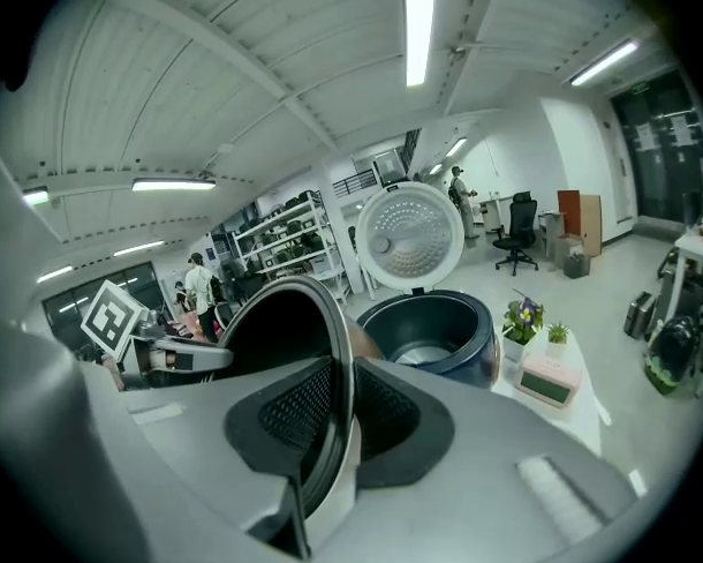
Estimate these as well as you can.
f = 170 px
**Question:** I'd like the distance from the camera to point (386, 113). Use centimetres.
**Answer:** I'd say 213.9 cm.

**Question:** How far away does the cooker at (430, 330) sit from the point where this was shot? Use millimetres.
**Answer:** Roughly 407 mm.

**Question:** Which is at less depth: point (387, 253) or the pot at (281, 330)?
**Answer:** The pot at (281, 330) is closer to the camera.

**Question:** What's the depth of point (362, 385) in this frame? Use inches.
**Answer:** The camera is 3.8 in from point (362, 385).

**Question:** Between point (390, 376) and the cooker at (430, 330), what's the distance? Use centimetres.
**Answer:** My estimate is 37.7 cm.

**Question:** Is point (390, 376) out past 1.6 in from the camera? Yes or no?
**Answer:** Yes.

